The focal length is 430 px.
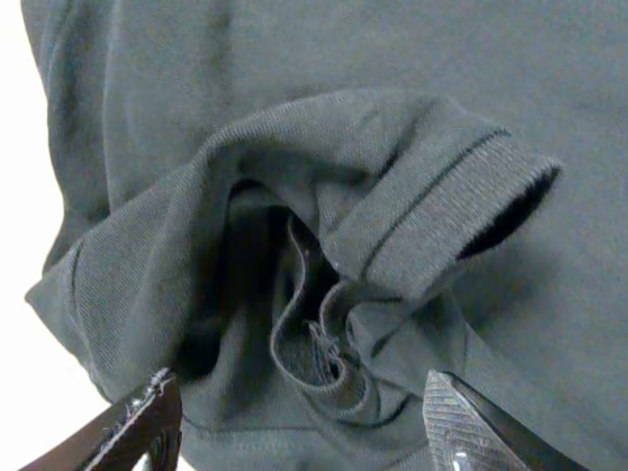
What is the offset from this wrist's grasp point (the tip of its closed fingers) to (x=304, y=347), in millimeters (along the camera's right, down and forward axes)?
(-3, 1, 40)

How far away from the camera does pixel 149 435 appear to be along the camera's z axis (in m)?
0.076

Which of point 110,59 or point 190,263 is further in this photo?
point 110,59

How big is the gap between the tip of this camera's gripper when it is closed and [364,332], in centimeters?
4.3

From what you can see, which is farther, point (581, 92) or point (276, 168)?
point (581, 92)

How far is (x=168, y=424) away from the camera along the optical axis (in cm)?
8.5

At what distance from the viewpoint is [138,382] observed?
0.413 ft

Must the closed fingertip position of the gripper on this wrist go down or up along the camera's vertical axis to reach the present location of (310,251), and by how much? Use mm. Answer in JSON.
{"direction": "up", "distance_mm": 30}

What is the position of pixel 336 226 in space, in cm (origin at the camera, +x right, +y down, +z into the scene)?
(0.6, -0.2, 11.3)

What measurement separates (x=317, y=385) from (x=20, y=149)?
17.8 cm

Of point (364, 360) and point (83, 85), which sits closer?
point (364, 360)

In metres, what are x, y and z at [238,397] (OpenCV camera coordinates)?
(-0.024, 0.053, 0.138)

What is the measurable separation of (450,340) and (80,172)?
149 millimetres

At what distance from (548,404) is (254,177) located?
0.386ft

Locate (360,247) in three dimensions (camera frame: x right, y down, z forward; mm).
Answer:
(12, 3, 107)

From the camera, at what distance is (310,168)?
0.111m

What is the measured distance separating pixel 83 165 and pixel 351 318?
117mm

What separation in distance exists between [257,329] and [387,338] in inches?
1.66

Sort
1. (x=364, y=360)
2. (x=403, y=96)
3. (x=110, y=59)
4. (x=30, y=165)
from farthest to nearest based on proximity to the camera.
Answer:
1. (x=30, y=165)
2. (x=110, y=59)
3. (x=364, y=360)
4. (x=403, y=96)

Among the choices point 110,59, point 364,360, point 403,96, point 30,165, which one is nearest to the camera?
point 403,96

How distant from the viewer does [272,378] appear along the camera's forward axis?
14.1 cm

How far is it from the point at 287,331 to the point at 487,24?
138mm

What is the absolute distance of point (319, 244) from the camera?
0.127m

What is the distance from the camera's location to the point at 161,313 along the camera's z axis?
119mm

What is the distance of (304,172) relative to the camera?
0.113 metres

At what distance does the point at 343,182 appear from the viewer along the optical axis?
0.110m

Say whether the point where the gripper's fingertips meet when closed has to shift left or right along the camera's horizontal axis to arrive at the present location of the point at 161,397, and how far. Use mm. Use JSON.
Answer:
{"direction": "left", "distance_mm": 29}
